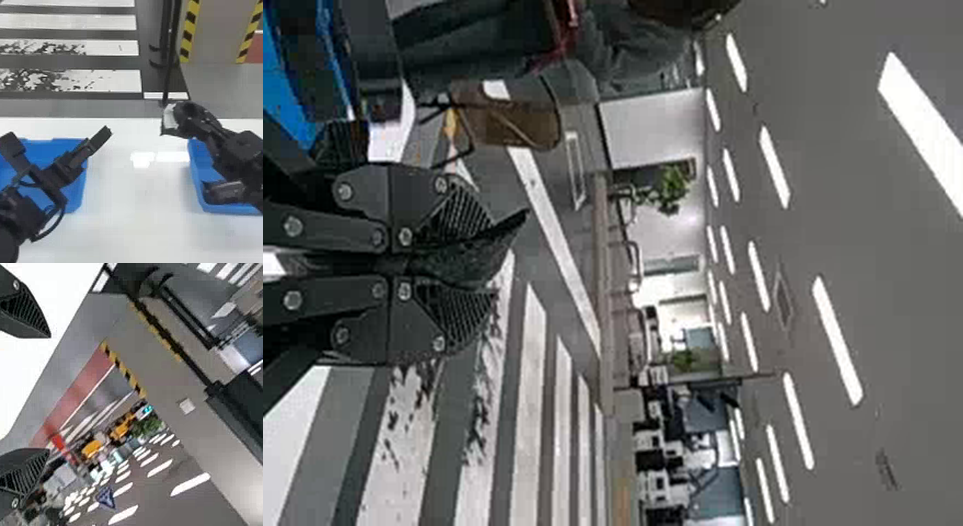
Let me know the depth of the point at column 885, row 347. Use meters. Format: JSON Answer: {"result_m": 3.44}
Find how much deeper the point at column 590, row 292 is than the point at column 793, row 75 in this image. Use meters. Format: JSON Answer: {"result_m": 2.36}
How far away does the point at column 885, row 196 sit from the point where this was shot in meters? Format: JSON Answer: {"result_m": 3.16}
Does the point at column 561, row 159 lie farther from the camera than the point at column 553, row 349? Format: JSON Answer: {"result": true}
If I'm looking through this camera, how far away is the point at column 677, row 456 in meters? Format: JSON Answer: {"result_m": 9.51}
